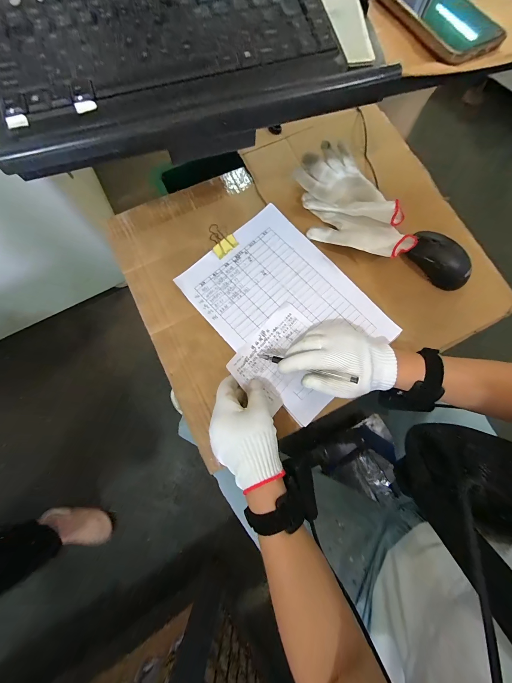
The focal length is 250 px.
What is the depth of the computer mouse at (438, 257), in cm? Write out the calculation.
Opposite edges: (415, 233), (465, 284)
Physical size ≈ 11.6 cm
Size in pixels = sqrt((465 - 415)^2 + (284 - 233)^2) = 71 px
Depth = focal length * physical size / size in pixels = 250 * 11.6 / 71 = 40.8 cm
